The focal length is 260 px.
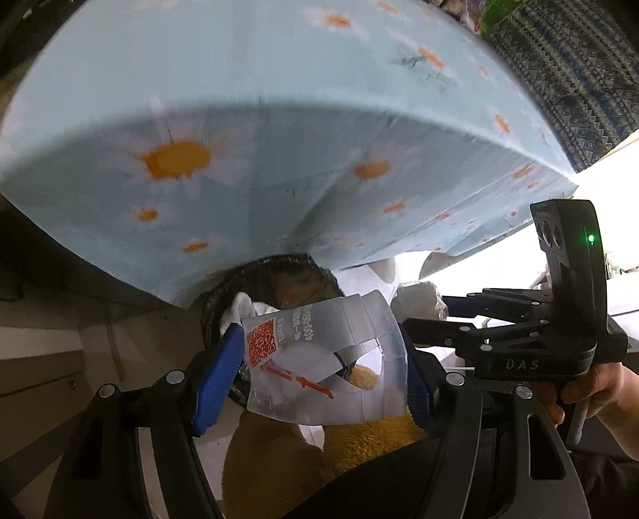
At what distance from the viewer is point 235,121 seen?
0.235 ft

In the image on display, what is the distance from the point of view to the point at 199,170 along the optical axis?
9.3cm

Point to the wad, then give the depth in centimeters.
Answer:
(418, 301), 18.7 centimeters

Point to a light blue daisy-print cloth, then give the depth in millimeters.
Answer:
[275, 111], 73 millimeters

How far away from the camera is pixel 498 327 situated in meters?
0.126

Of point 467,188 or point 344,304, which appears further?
point 467,188

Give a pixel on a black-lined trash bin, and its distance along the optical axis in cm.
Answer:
(271, 272), 42.2 cm

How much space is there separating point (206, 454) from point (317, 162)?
3.389ft

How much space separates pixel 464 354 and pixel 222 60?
187mm

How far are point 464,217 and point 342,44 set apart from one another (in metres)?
0.358

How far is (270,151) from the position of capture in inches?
3.82

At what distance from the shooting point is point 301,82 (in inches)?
2.81

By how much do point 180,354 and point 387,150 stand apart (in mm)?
875

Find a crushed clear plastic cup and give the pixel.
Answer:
[329,359]

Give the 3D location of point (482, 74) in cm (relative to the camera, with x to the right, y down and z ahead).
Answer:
(17.5, -19.9, 17.7)

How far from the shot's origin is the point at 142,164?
0.072m

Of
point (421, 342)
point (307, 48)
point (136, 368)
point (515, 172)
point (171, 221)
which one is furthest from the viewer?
point (136, 368)

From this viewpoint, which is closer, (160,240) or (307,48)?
(307,48)

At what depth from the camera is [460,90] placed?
0.123 meters

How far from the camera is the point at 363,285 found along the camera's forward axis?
1068 millimetres

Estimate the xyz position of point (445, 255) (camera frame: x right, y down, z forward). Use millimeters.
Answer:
(432, -15, 805)
